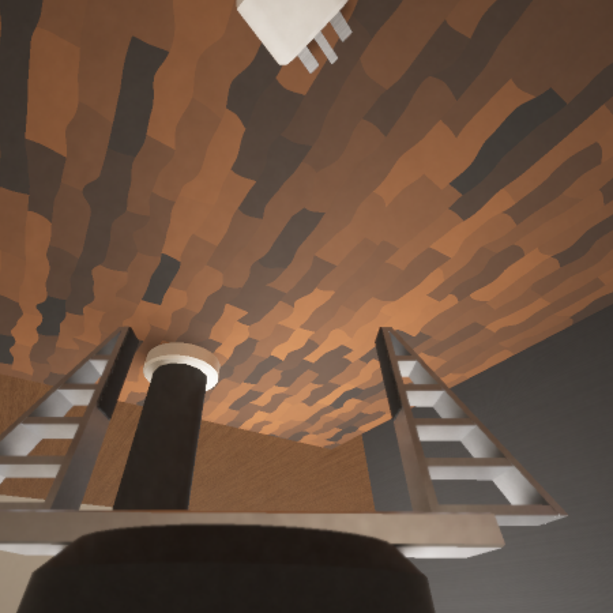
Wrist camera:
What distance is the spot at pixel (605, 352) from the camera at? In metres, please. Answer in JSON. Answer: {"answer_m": 0.45}
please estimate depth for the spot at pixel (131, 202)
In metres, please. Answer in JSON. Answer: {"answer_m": 0.24}
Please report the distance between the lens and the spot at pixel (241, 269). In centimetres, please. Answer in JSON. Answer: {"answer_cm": 30}
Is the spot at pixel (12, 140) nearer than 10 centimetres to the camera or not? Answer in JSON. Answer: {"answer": false}
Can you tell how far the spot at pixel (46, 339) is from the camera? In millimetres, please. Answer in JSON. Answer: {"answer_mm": 360}
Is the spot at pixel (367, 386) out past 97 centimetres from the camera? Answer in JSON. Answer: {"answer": false}
